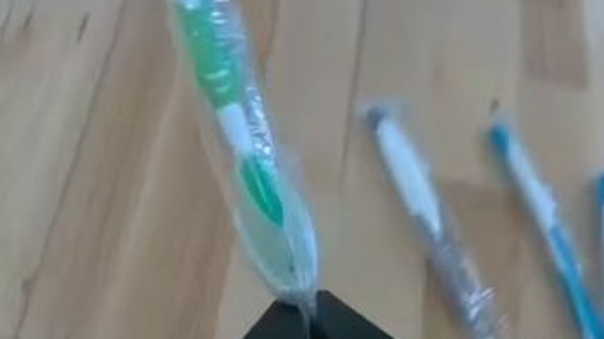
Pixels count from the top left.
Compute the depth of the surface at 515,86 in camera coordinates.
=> Somewhere near 325 mm.
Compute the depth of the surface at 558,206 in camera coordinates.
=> Somewhere near 295 mm.
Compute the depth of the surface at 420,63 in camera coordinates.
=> Somewhere near 318 mm.
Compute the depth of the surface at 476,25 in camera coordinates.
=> Somewhere near 339 mm.
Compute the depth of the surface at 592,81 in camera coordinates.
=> Somewhere near 338 mm.
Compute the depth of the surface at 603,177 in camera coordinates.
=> Somewhere near 302 mm.
